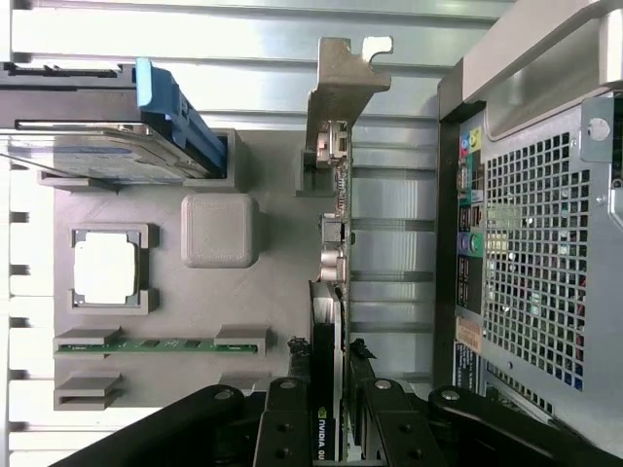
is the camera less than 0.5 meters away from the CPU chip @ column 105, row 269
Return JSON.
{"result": true}
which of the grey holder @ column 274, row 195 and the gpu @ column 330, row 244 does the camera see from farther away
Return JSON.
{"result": "grey holder"}
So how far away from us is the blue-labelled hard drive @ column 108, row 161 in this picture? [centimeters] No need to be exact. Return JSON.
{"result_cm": 19}
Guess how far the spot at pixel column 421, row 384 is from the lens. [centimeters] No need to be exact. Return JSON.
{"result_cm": 30}
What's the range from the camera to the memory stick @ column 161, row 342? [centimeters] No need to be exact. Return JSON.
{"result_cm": 28}
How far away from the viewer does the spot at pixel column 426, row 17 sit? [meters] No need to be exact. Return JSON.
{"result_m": 0.30}
